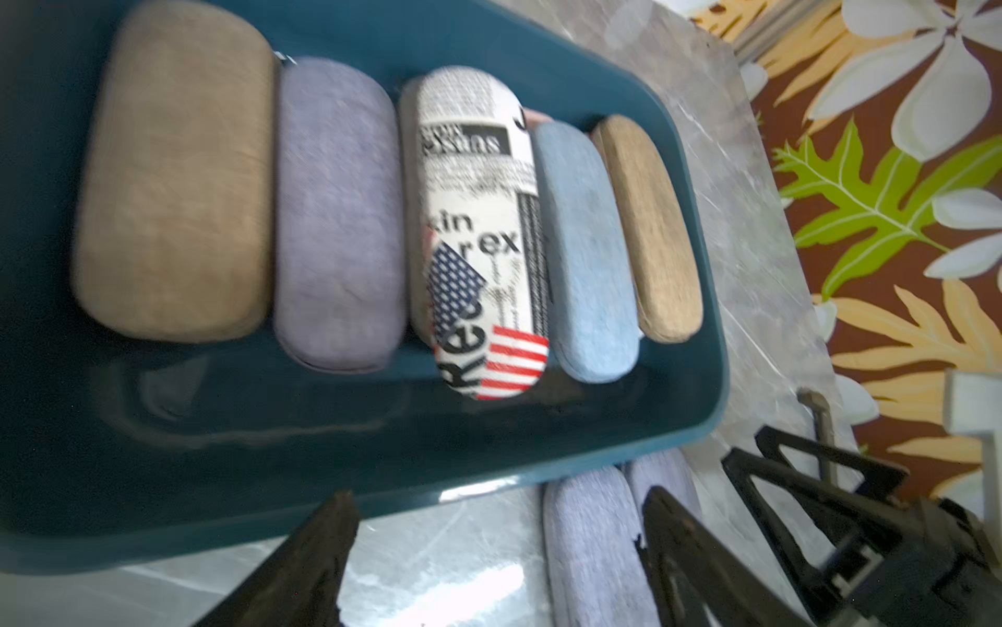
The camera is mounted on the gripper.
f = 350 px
Operator: What's your best estimate of how long the lavender fabric case at (339, 212) is? Answer in a sentence.
Robot: I make the lavender fabric case at (339, 212) about 0.159 m.
Operator: Now find how far the light blue case at (593, 312) is from the lavender fabric case at (339, 212). Answer in a sentence.
Robot: The distance is about 0.139 m.
